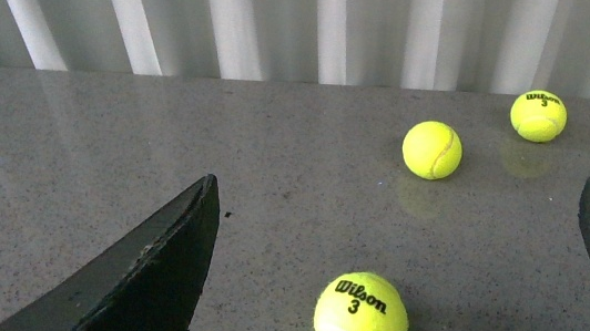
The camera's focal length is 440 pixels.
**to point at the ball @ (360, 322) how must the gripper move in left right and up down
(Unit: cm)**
left: 0.4 cm / down: 20.8 cm

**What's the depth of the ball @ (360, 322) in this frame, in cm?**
29.7 cm

